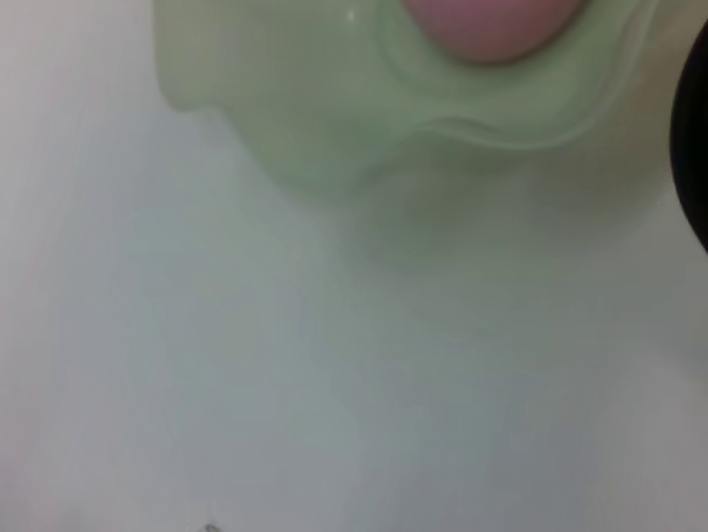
The estimated depth of the point at (155, 365) from the camera is 12 in.
The point at (271, 498) has a depth from the camera of 10 in.
The 3D distance between the point at (119, 41) and the point at (603, 511) comes to 12 in.
From the lens, the point at (61, 40) is about 17 in away.
In the depth comparison of the point at (694, 67) and the point at (119, 41), the closer one is the point at (694, 67).
